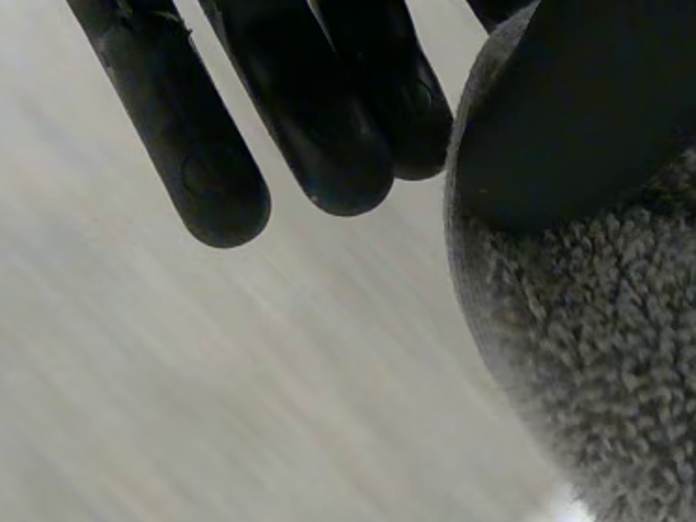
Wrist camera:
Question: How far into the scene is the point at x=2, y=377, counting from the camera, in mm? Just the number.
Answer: 511

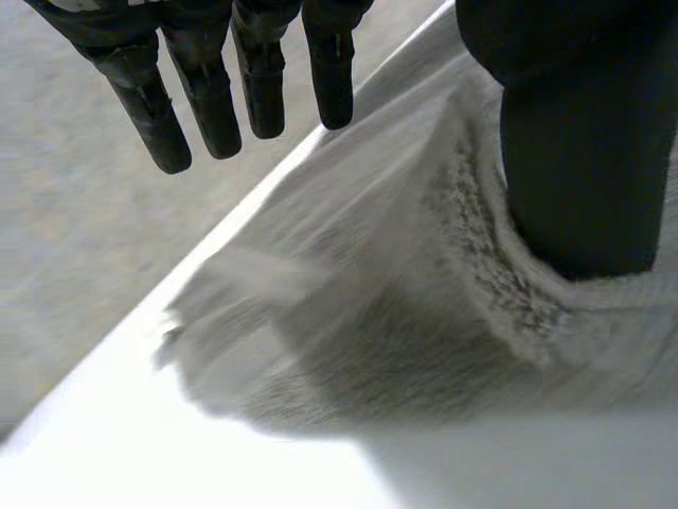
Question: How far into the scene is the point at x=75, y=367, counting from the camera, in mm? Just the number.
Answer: 556

